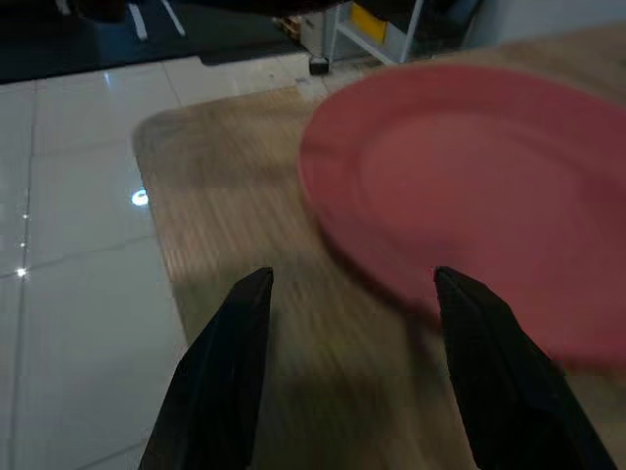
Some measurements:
Prompt: Need to know if pixel (400,254) is further from the camera than pixel (226,153). True or false?
Response: false

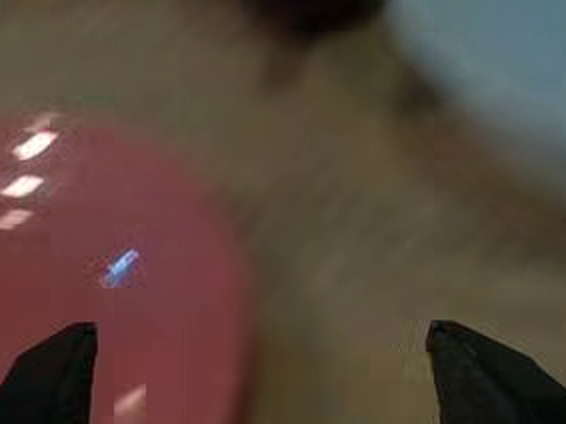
Prompt: Need to know if pixel (133,57) is further from the camera than pixel (127,261). True or false?
Response: true

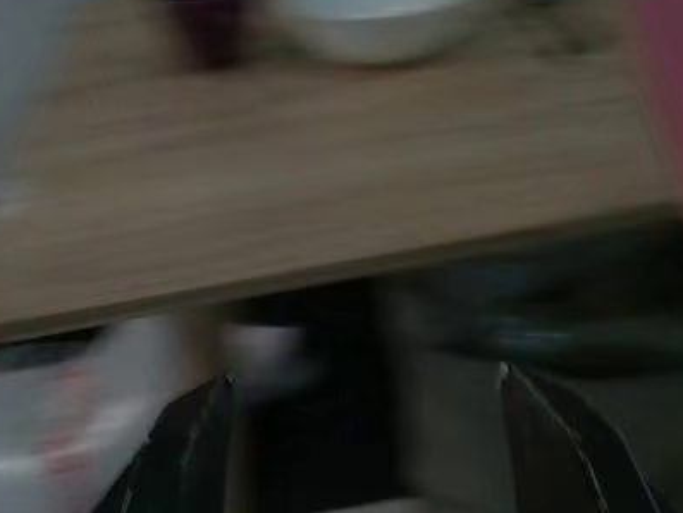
Prompt: Need to know if pixel (301,281) is further from the camera than pixel (529,400). True or false?
Response: true

